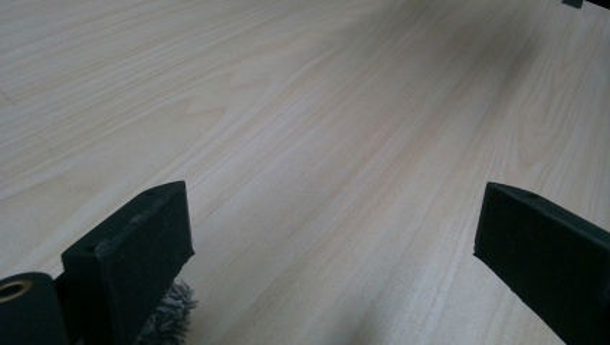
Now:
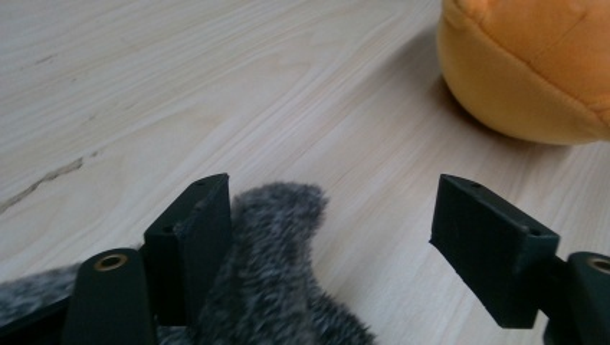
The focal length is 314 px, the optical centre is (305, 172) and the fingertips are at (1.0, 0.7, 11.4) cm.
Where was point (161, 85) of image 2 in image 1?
[35, 145]
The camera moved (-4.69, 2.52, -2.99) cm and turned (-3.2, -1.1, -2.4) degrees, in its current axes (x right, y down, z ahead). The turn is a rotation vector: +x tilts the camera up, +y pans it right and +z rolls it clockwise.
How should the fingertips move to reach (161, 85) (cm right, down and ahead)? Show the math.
In image 1: (35, 145)
Lens distortion: small
Without the rotation = (35, 145) rotated by (3.2, 1.1, 2.4) degrees = (45, 117)
Disparity in x = 45 - 161 = -116 px
Pixels from centre = 45 - 305 = -260 px
Depth = (focal length * move right - pixels from centre * move ahead) / disparity = (314 * (-4.69) - (-260) * (-2.99)) / (-116) = (-1472.66 - 777.4) / (-116) = -2250.06 / (-116) = 19.4 cm
Right of the camera = (x - centre x) * depth / focal length = (161 - 305) * 19.4 / 314 = -8.9 cm
Down from the camera = (y - centre y) * depth / focal length = (85 - 172) * 19.4 / 314 = -5.4 cm
Offset = (right, down, depth) - fingertips = (-8.9, -5.4, 19.4) - (1.0, 0.7, 11.4) = (-9.9, -6.1, 8.0) cm
Between the fingers? no
